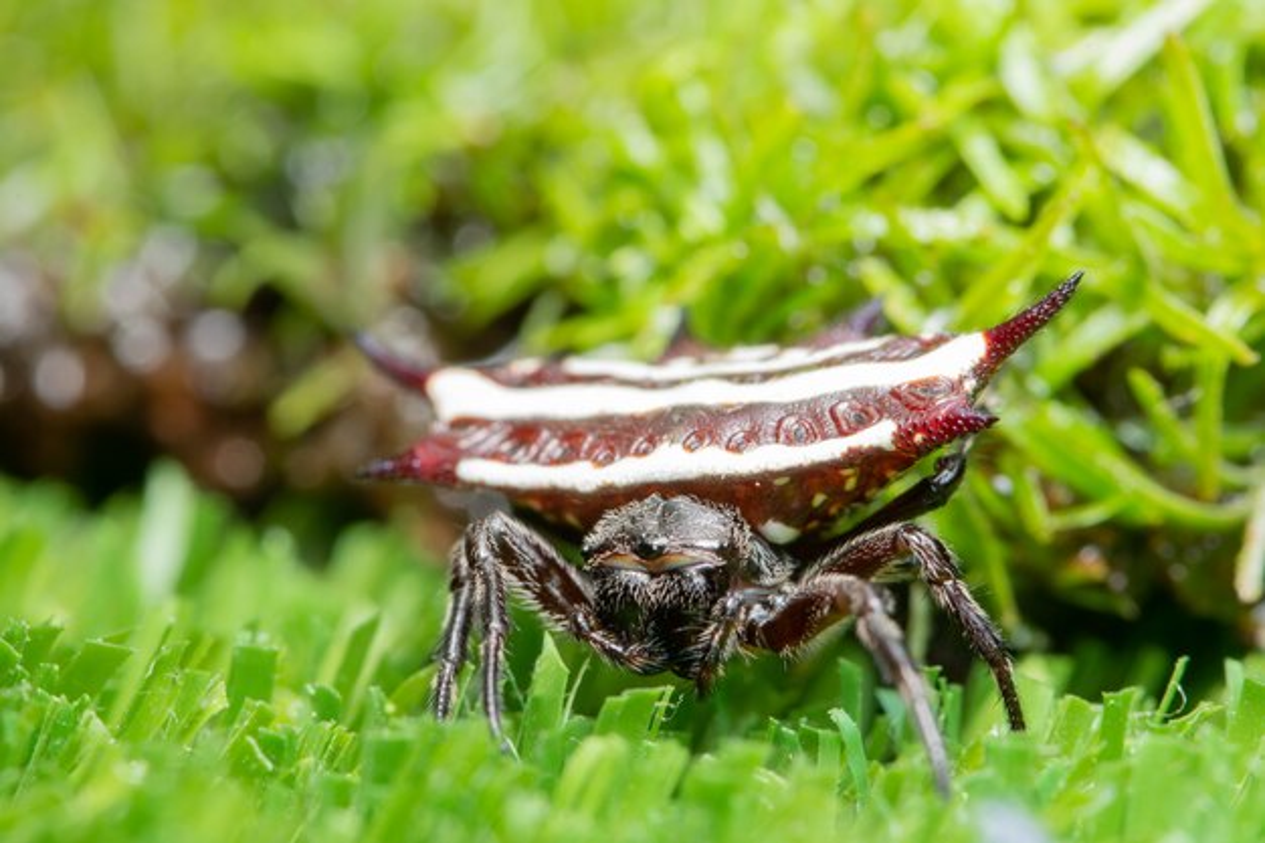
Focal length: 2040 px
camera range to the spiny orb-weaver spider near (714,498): 4 cm.
